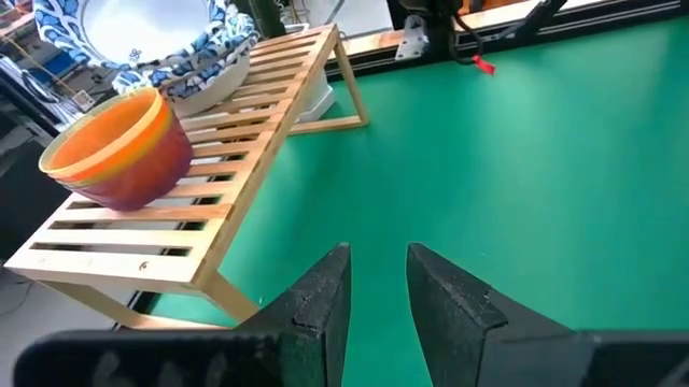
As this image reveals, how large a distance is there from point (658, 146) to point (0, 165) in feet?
9.74

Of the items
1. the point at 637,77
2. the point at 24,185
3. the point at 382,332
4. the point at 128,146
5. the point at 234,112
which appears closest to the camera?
the point at 128,146

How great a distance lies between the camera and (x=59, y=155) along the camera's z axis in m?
0.32

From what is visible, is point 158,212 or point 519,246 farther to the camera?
point 519,246

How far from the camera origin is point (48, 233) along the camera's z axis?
355mm

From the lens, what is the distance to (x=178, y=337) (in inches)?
1.39

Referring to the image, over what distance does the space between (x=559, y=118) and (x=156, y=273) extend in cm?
50.0

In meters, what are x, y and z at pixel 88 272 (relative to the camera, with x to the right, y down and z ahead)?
(-0.217, 0.064, 0.289)

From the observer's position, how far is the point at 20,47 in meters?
3.04

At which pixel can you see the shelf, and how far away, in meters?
[215,172], 0.327 meters

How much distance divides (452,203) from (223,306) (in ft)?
0.93

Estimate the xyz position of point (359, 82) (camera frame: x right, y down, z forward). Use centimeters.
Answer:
(2.3, -23.4, 71.0)

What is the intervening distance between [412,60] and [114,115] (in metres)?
0.52

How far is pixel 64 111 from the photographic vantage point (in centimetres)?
323.2

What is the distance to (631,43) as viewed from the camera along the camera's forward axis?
0.52m

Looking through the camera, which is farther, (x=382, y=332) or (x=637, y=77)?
(x=637, y=77)

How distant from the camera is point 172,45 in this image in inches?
16.02

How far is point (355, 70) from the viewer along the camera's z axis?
72.0 centimetres
